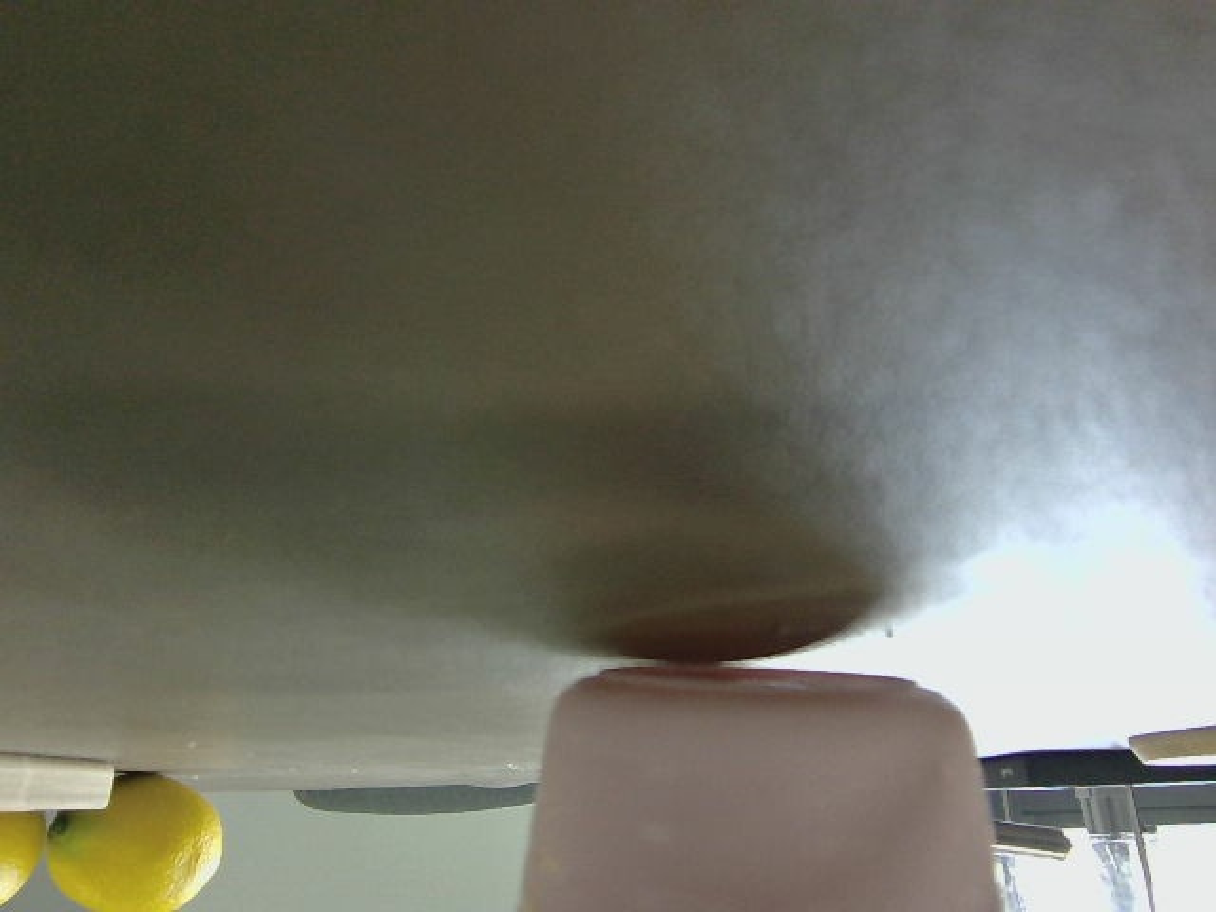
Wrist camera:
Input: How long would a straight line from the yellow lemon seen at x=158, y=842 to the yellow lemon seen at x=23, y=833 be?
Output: 57 millimeters
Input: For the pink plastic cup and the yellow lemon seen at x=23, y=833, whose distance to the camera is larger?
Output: the yellow lemon
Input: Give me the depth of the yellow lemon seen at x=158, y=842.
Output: 412 millimeters
